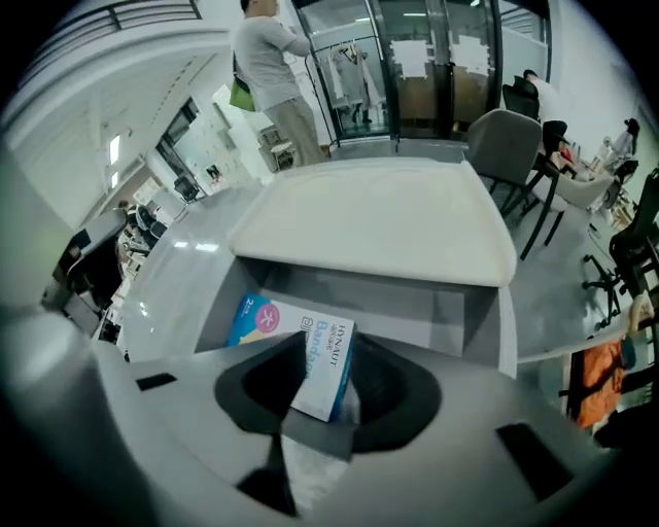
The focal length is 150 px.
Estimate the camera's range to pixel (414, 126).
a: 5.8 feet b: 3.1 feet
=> a
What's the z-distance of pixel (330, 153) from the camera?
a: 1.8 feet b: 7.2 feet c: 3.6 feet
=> b
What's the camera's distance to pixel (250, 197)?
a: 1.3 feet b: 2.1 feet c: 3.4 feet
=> a
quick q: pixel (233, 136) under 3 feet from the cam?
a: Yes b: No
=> b
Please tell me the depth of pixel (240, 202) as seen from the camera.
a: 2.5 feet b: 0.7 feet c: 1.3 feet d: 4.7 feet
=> c
